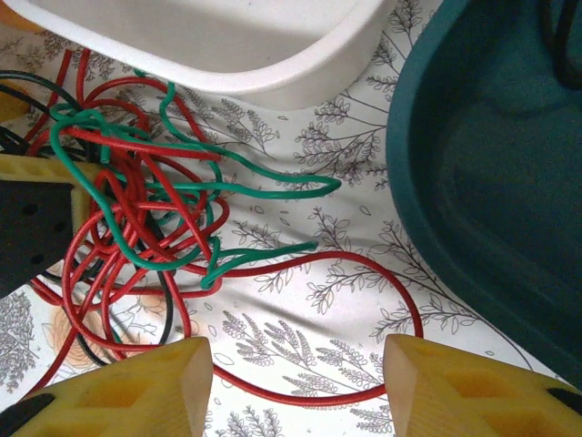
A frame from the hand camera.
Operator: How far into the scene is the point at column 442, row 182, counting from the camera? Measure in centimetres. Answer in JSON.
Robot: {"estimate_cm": 13.9}
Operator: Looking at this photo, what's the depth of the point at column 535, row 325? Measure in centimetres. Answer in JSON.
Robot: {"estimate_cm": 8.1}
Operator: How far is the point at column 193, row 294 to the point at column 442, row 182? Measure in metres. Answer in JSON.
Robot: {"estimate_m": 0.126}
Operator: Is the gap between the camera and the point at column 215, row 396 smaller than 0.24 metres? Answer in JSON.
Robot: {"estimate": true}
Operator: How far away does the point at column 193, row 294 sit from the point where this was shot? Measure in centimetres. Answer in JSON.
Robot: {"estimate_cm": 17.6}
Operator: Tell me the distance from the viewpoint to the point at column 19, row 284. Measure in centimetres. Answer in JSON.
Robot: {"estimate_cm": 15.0}
